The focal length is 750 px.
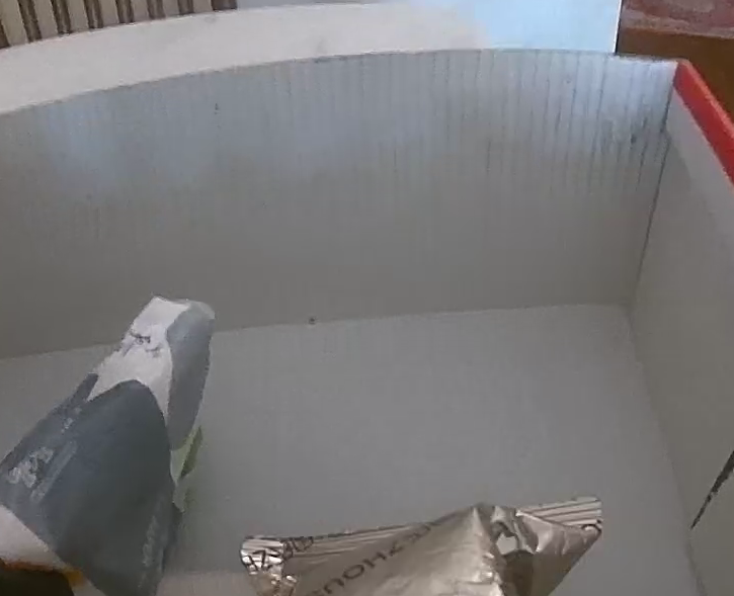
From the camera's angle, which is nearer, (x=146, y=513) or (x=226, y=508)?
(x=146, y=513)

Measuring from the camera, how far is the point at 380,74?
0.720ft

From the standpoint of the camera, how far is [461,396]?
260 millimetres

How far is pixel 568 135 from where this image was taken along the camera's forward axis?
23.2 centimetres

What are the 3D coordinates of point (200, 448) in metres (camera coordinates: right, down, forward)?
(-0.058, 0.050, 0.251)

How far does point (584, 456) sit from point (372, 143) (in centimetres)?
12.3

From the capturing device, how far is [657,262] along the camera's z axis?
248 millimetres

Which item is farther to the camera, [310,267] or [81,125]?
[310,267]

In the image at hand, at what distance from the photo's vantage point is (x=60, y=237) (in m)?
0.252

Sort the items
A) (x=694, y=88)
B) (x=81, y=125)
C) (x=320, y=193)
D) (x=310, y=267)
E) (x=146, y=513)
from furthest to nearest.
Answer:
1. (x=310, y=267)
2. (x=320, y=193)
3. (x=81, y=125)
4. (x=694, y=88)
5. (x=146, y=513)

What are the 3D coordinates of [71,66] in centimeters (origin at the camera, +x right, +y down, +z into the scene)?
(-20.8, -17.2, 49.2)

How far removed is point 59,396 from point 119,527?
4.80 inches

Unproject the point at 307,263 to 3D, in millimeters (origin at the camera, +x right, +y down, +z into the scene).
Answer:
(-21, -12, 268)

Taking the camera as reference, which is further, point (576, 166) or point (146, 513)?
point (576, 166)

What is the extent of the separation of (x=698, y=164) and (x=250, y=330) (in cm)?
17.2

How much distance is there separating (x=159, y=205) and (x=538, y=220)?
0.421 feet

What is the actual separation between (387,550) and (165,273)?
0.160 metres

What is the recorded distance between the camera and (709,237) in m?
0.198

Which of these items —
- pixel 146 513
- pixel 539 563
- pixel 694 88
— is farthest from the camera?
pixel 694 88

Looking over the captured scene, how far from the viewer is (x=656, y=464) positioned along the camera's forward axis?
23.3cm

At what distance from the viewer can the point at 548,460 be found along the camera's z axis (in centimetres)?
23.8

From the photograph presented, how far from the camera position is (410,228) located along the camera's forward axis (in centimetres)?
25.9

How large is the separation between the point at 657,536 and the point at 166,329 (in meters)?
0.159
